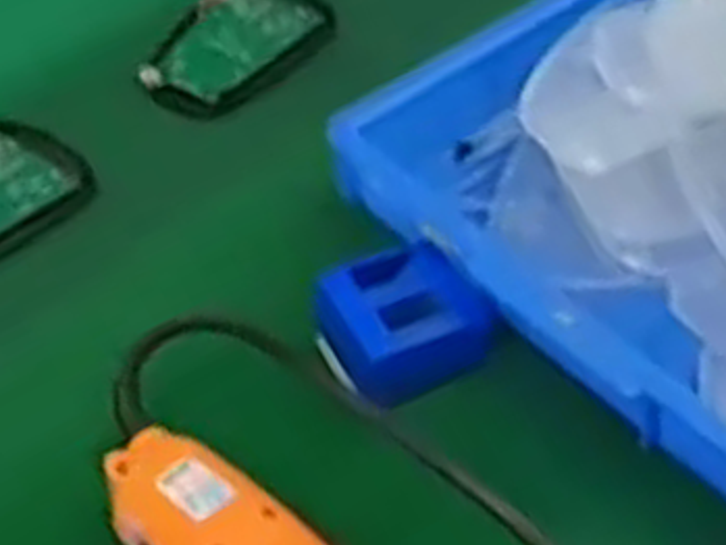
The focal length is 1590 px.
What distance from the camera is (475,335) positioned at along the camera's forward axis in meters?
0.618

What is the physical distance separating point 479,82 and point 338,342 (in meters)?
0.163

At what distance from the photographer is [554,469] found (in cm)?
62.9

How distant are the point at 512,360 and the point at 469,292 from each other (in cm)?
3.3

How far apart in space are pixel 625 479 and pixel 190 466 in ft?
0.570

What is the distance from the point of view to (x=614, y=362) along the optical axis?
573mm

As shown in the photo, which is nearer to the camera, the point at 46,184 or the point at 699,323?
the point at 699,323

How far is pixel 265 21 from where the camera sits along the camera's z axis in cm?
78.6

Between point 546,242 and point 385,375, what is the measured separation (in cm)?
9.5

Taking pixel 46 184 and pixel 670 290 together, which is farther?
pixel 46 184

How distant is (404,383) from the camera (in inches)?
24.23

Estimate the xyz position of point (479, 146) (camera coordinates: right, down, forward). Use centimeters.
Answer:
(5.2, -5.6, 70.8)

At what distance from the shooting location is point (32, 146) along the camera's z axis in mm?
728

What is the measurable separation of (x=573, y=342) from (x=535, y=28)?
0.195 m

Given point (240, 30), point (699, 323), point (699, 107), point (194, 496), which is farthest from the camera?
point (240, 30)

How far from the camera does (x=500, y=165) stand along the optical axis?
69.7 centimetres

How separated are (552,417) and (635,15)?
19.5 centimetres

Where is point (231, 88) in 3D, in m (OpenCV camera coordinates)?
(-0.061, -0.087, 0.756)

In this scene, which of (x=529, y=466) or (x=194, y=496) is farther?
(x=529, y=466)

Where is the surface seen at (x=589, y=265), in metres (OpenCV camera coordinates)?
(0.092, -0.003, 0.641)

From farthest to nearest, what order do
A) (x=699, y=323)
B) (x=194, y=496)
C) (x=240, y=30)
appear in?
(x=240, y=30), (x=699, y=323), (x=194, y=496)

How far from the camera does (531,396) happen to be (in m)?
0.628

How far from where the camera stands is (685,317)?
61.3 centimetres
